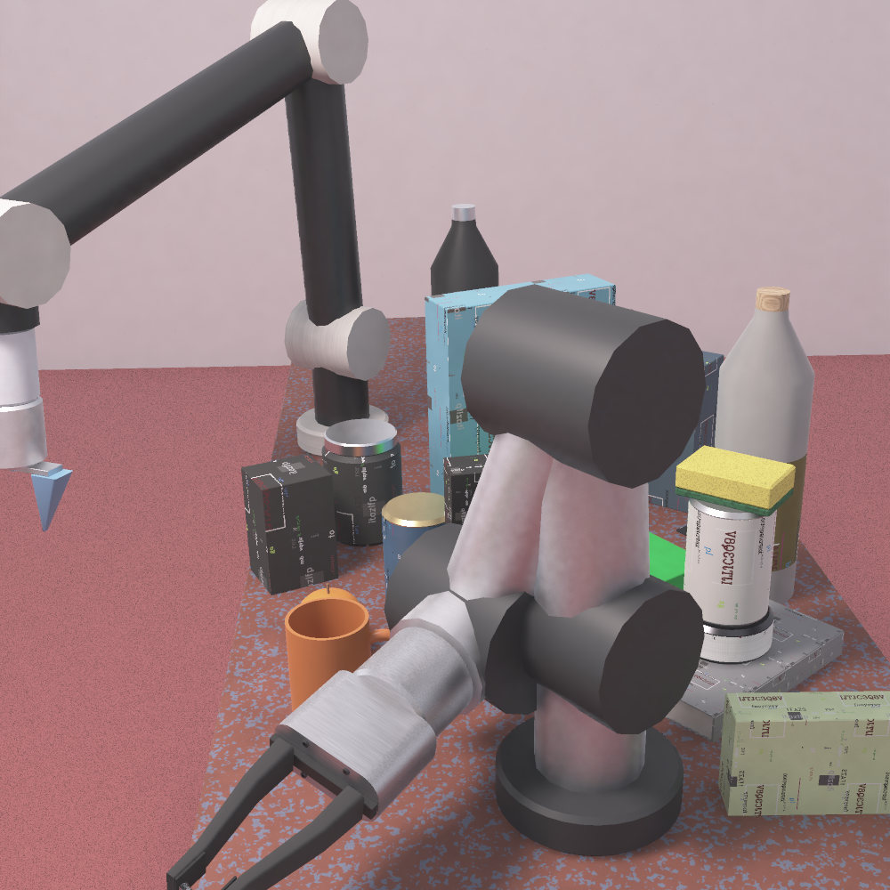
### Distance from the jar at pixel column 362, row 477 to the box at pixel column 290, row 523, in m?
0.11 m.

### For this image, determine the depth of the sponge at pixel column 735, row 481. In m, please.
1.00 m.

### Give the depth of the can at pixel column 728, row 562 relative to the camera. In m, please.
1.01 m.

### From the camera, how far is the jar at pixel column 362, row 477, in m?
1.29 m.

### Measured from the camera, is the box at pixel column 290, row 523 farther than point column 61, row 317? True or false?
False.

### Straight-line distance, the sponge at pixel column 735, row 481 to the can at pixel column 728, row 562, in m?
0.07 m.

